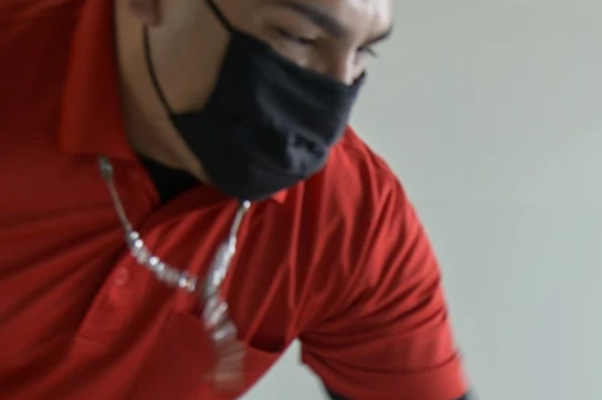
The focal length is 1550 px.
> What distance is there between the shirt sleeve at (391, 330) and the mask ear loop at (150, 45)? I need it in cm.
29.9
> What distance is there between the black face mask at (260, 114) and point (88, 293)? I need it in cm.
17.6
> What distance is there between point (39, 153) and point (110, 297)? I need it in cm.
11.1
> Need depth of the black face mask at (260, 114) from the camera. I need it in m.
1.047
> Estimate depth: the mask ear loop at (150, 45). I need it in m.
1.055
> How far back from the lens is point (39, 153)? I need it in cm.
103.8
